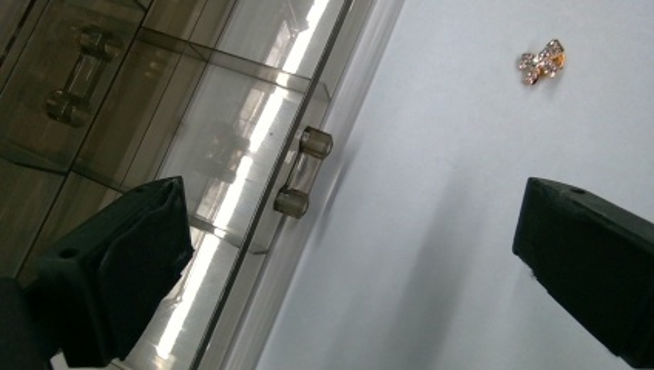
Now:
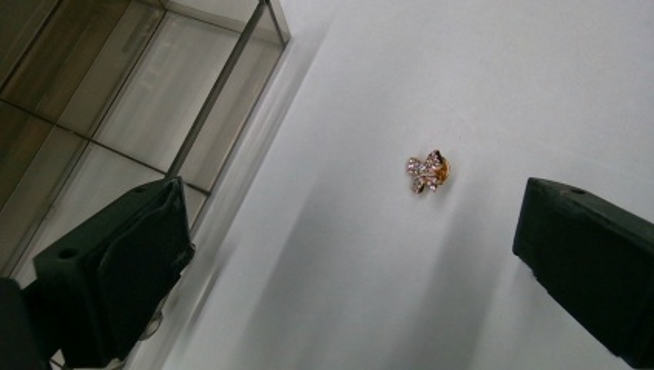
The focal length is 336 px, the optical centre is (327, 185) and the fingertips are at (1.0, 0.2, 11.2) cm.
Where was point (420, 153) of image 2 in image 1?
[530, 49]
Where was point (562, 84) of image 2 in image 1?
out of view
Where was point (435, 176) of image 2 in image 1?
[553, 63]
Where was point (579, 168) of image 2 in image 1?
out of view
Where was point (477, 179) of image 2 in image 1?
[584, 69]
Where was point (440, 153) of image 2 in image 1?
[558, 41]
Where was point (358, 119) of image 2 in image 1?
[466, 24]
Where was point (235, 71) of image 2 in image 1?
out of view
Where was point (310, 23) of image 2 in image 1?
out of view
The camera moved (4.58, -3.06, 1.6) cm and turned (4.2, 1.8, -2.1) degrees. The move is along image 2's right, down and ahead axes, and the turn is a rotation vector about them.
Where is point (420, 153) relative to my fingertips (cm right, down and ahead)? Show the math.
In image 1: (530, 49)
Lens distortion: small
Without the rotation = (530, 49) rotated by (-4.2, -1.8, 2.1) degrees = (515, 86)
Disparity in x = 515 - 420 = 95 px
Pixels from centre = 515 - 327 = 188 px
Depth = (focal length * move right - pixels from centre * move ahead) / disparity = (336 * 4.58 - 188 * 1.6) / 95 = (1538.88 - 300.8) / 95 = 1238.08 / 95 = 13.0 cm
Right of the camera = (x - centre x) * depth / focal length = (420 - 327) * 13.0 / 336 = 3.6 cm
Down from the camera = (y - centre y) * depth / focal length = (153 - 185) * 13.0 / 336 = -1.2 cm
Offset = (right, down, depth) - fingertips = (3.6, -1.2, 13.0) - (1.0, 0.2, 11.2) = (2.6, -1.4, 1.8) cm
Would the fingertips close on that exact spot? no
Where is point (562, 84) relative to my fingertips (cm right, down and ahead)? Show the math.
In image 1: out of view, so can't triangulate
Depth ~ 12.8 cm
Right of the camera ~ 9.1 cm
Down from the camera ~ -3.9 cm
Offset = (right, down, depth) - fingertips = (9.1, -3.9, 12.8) - (1.0, 0.2, 11.2) = (8.1, -4.1, 1.6) cm
Would the fingertips close on that exact spot? no
